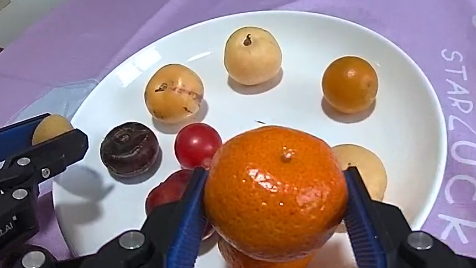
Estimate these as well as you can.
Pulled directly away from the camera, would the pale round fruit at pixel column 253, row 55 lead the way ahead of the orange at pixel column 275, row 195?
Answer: Yes
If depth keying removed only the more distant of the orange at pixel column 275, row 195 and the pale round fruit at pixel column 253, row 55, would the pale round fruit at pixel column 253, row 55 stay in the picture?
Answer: No
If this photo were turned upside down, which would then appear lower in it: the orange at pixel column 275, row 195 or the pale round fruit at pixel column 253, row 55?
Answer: The pale round fruit
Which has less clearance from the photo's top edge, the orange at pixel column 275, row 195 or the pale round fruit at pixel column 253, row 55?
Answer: The pale round fruit
